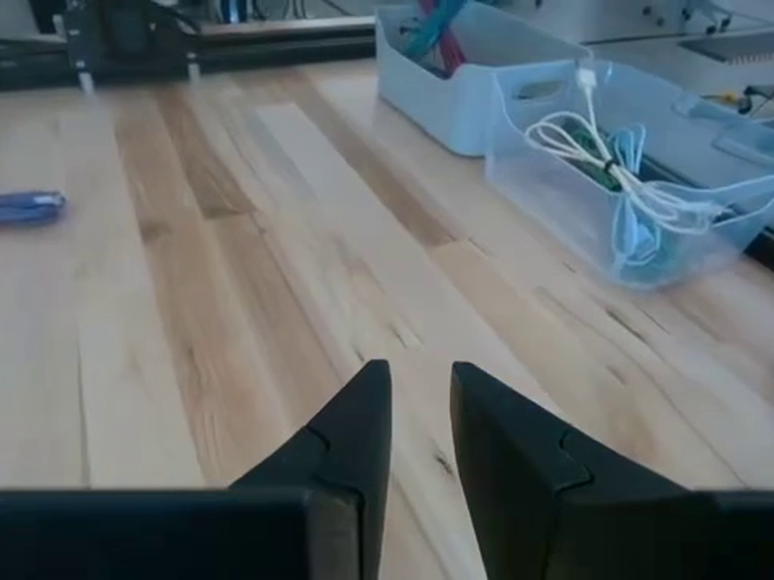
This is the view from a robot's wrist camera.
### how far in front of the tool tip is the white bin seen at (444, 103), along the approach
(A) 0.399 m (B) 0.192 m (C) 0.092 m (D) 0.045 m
A

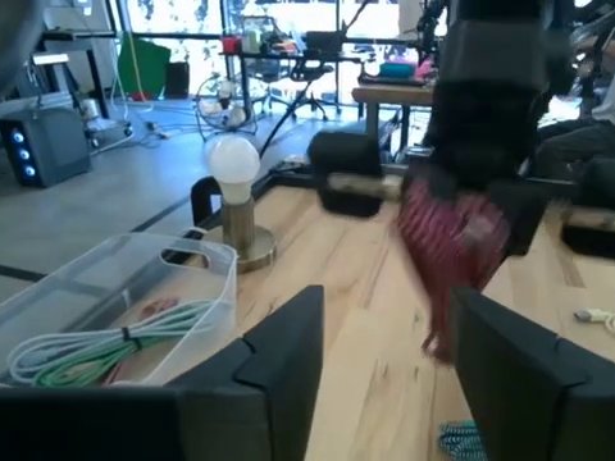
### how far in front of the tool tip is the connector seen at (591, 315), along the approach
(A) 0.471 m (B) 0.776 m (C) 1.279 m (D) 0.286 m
D

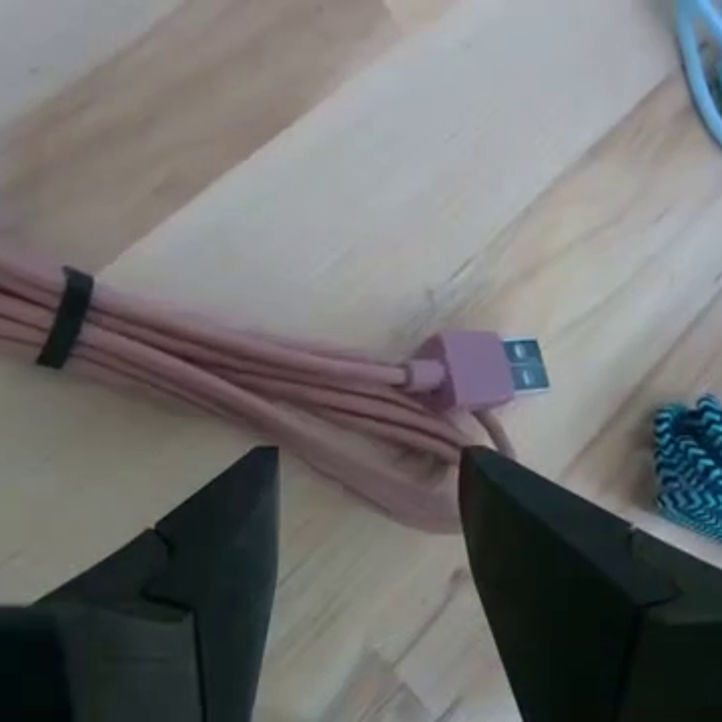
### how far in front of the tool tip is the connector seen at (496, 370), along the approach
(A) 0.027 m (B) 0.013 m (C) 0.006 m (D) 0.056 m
A

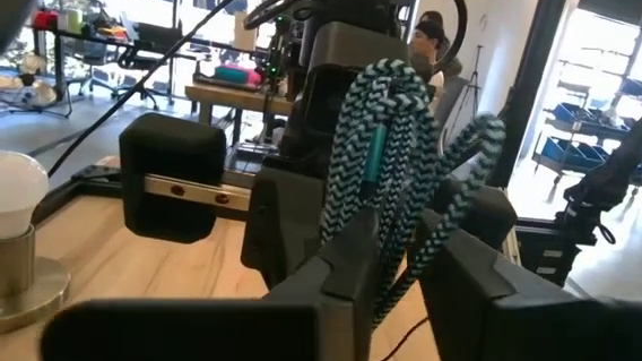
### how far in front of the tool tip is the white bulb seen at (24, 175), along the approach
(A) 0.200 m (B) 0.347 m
A

